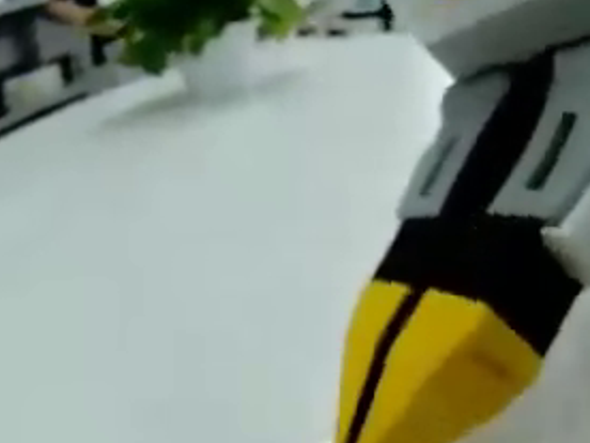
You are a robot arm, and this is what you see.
**Question:** Please compare the spot at [30, 163] and the spot at [490, 215] and say which is nearer to the camera.
**Answer:** spot at [490, 215]

**Question:** The spot at [503, 212] and the spot at [477, 93]: which is further from the camera?
**Answer:** spot at [477, 93]

**Question:** Please compare the spot at [353, 375] and the spot at [561, 386] and say which is nearer to the camera.
**Answer:** spot at [353, 375]

**Question:** What's the distance from my viewpoint to the spot at [441, 300], in cm? No need to be exact. Number only.
**Answer:** 9

**Question:** In the actual world, the spot at [30, 163] is how far from the spot at [441, 300], in cm? No need to be exact. Number only.
**Answer:** 68

**Question:** Judging from the image, how far is the spot at [561, 386] from the spot at [477, 93], in cm? No need to be exact. Number only.
**Answer:** 12

